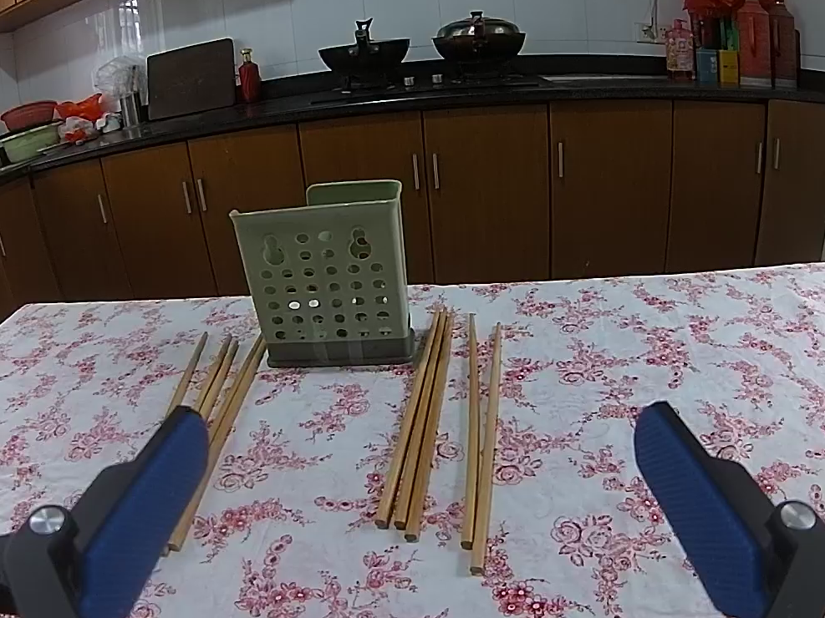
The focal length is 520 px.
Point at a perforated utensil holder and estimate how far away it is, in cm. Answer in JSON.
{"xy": [326, 276], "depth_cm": 39.8}
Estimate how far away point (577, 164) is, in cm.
150.7
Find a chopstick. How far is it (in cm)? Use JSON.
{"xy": [493, 385], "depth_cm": 38.4}
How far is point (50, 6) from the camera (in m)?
1.676
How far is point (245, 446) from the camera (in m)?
0.337
